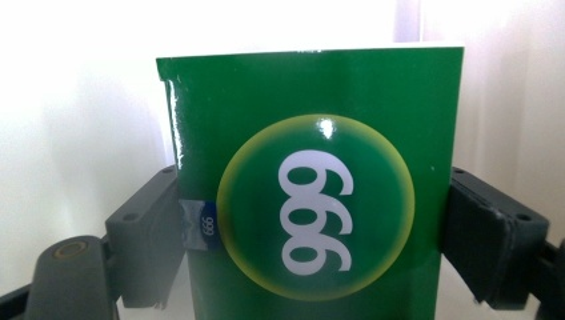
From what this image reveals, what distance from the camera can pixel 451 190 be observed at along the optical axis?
0.08 metres

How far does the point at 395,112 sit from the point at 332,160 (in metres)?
0.02

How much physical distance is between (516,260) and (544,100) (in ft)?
0.50

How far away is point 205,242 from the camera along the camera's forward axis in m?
0.08

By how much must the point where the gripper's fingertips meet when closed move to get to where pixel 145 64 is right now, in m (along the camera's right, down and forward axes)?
(-0.091, -0.064, 0.062)

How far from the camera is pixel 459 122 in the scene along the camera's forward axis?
0.17 metres

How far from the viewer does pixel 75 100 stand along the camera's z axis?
0.18 metres

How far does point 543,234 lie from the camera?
61 mm

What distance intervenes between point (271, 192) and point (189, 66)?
0.04 metres

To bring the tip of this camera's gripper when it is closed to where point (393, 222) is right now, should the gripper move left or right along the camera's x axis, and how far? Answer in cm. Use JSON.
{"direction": "right", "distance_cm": 2.1}

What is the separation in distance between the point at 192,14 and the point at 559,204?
0.812ft

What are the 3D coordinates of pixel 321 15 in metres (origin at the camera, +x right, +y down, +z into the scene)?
(0.023, -0.082, 0.164)

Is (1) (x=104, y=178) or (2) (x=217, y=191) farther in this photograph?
(1) (x=104, y=178)

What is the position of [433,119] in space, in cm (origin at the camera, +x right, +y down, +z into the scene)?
(3.8, -1.0, 7.1)

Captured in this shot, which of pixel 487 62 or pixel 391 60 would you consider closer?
pixel 391 60

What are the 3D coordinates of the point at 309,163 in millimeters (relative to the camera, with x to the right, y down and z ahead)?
(7, 1, 73)

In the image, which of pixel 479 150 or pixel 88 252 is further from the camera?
pixel 479 150

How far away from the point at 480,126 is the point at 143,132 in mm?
207

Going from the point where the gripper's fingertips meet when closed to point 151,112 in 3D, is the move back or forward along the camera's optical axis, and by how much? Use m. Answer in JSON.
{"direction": "forward", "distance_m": 0.069}

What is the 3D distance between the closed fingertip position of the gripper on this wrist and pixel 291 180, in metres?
0.04

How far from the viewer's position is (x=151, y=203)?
7.1 cm

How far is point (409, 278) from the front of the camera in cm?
8.1

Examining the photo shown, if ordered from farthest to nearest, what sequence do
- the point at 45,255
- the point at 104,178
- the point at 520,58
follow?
the point at 104,178 → the point at 520,58 → the point at 45,255

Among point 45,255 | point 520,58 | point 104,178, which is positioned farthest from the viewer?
point 104,178

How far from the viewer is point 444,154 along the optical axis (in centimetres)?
7.4

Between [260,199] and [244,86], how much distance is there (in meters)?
0.03

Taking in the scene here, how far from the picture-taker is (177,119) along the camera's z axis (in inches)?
2.90
